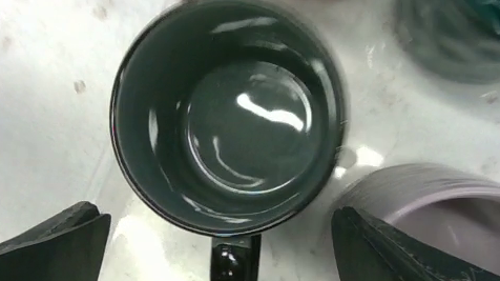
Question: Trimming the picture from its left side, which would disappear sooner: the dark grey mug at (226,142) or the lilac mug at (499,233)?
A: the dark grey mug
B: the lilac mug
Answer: A

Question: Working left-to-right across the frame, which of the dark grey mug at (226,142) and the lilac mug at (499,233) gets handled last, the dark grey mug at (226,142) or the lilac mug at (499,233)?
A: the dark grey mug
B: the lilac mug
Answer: B

